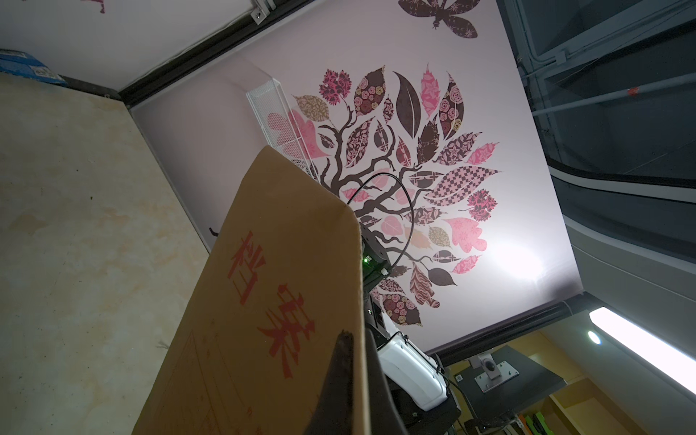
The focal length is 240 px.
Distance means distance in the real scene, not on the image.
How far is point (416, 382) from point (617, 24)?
8.972 ft

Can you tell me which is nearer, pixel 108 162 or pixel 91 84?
pixel 108 162

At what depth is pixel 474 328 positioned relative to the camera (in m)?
0.772

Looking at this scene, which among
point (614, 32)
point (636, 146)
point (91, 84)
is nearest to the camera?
point (91, 84)

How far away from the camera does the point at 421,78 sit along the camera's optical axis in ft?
2.125

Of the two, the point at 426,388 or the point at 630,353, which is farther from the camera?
the point at 630,353

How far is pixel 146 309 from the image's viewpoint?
1.483 ft

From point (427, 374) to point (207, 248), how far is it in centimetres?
66.7

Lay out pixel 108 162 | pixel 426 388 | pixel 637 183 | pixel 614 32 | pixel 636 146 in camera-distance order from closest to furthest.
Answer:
pixel 426 388 → pixel 108 162 → pixel 637 183 → pixel 614 32 → pixel 636 146

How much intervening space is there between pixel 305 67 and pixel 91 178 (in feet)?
1.661

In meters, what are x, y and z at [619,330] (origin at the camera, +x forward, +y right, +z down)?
(0.587, 0.650, 0.275)

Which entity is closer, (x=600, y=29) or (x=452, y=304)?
(x=452, y=304)

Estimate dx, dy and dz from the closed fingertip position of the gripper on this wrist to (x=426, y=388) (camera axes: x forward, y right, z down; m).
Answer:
(0.284, 0.119, 0.211)

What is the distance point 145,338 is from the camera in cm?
43.0

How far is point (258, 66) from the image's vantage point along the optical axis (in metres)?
0.645

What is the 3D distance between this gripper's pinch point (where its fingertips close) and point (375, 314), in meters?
0.266

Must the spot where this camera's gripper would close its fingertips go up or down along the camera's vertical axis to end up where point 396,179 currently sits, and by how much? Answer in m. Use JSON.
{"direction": "up", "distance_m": 0.129}

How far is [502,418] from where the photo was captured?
57.7 centimetres

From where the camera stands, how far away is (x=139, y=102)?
642 millimetres

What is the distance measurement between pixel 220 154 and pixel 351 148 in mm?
367

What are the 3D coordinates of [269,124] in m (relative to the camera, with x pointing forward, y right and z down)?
(0.661, -0.221, -0.214)

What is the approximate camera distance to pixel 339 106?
0.661m

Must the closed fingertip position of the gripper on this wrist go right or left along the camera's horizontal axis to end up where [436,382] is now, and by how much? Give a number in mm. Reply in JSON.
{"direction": "right", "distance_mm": 134}

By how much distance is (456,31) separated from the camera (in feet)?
2.057

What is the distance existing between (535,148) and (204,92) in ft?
2.984

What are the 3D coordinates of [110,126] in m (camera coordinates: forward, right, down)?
(0.528, -0.523, -0.168)

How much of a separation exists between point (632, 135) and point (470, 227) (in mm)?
2826
